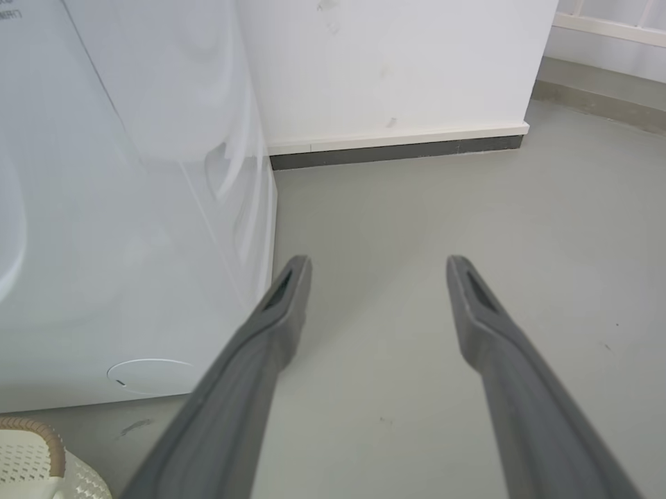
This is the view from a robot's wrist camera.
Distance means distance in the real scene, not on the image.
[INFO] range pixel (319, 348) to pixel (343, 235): 27.1 centimetres
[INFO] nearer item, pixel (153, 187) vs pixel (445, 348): pixel (153, 187)
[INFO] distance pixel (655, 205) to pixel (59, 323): 110.9 centimetres
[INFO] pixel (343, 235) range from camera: 75.3 centimetres
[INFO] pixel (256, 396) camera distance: 7.2 centimetres
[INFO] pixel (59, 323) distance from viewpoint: 35.5 centimetres
